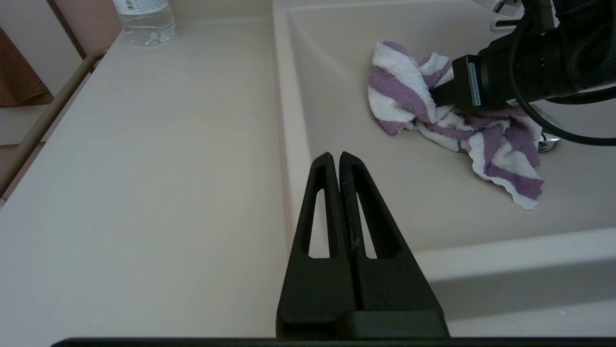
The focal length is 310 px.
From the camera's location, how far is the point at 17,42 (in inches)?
19.58

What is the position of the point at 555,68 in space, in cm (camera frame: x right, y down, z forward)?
(19.0, -8.5, 23.8)

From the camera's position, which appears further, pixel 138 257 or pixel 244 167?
pixel 244 167

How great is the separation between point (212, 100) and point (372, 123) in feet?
0.610

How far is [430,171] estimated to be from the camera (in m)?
0.329

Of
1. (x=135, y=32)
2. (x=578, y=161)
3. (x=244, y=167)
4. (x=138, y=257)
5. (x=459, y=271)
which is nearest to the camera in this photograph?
(x=459, y=271)

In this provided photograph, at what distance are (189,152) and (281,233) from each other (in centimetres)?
12.5

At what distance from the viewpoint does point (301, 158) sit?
18.6 cm

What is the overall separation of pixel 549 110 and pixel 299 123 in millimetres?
368

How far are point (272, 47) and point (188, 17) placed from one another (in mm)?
162

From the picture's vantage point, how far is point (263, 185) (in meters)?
0.258

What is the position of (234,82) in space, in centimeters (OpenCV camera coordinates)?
(-8.7, -11.2, 36.3)

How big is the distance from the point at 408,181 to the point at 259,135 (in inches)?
6.17

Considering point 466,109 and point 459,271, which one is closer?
point 459,271

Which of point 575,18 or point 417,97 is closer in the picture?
point 575,18

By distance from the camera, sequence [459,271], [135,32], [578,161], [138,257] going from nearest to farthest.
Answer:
[459,271] → [138,257] → [578,161] → [135,32]

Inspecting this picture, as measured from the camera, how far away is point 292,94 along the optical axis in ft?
0.767

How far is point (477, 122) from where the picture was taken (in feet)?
1.097

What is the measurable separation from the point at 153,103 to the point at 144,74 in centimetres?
6.8

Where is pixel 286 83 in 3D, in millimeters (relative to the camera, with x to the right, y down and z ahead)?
(-17, -74, 245)

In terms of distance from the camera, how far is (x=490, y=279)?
5.99 inches

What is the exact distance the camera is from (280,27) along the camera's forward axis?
1.084 feet

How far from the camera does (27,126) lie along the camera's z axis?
611 millimetres
